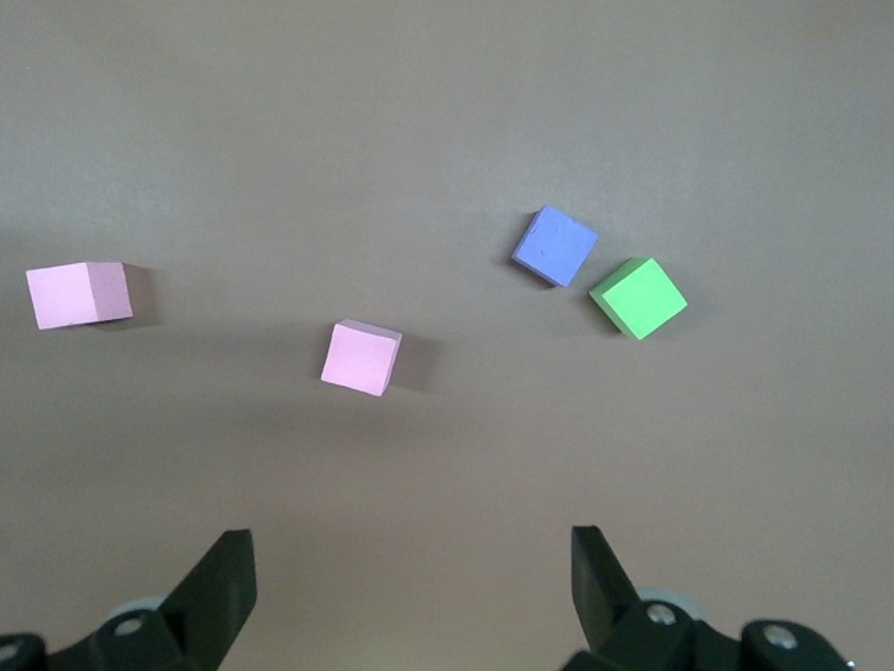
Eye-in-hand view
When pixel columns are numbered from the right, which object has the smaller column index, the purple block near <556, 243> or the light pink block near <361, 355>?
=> the purple block
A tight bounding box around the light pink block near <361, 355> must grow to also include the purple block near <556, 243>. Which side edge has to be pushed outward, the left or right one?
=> right
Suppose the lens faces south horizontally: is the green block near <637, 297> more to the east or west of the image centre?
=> west
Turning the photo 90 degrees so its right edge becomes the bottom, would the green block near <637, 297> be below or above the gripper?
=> below
